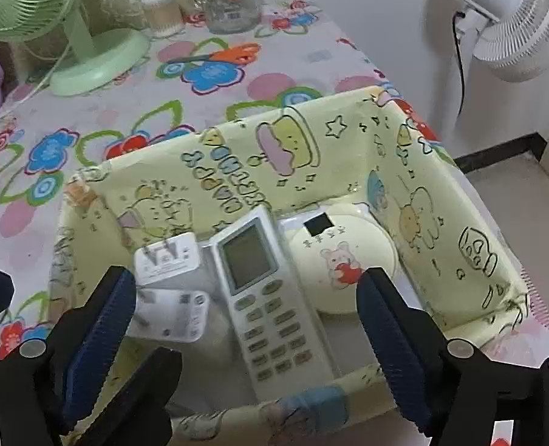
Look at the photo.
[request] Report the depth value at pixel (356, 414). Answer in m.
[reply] I'd estimate 0.113m.
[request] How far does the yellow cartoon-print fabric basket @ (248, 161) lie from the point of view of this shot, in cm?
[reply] I'd estimate 21.6cm.
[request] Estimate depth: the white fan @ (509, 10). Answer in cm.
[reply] The white fan @ (509, 10) sits about 46.4cm away.
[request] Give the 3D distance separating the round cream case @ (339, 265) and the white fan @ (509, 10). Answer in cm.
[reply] Roughly 57.2cm in a straight line.
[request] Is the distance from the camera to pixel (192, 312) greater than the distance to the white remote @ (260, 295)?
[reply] no
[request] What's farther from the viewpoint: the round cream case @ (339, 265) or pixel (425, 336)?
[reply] That's the round cream case @ (339, 265).
